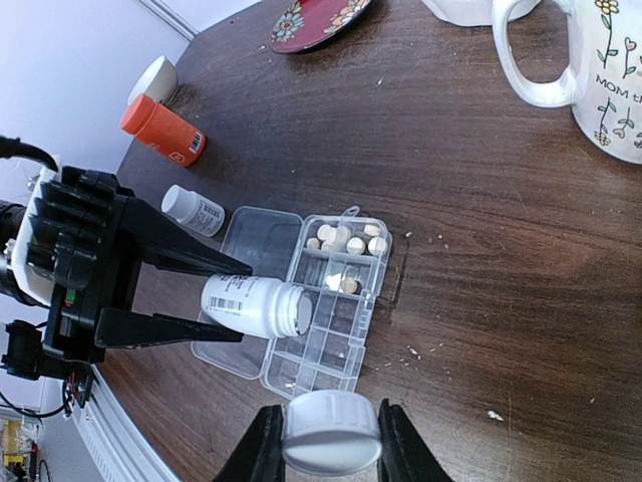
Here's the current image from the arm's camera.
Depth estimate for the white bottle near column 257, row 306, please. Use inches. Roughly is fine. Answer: 6
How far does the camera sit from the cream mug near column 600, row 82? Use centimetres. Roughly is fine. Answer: 12
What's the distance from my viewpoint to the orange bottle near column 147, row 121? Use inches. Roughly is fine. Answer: 14
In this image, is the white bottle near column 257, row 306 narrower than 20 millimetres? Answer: no
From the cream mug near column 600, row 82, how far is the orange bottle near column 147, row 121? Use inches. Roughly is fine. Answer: 16
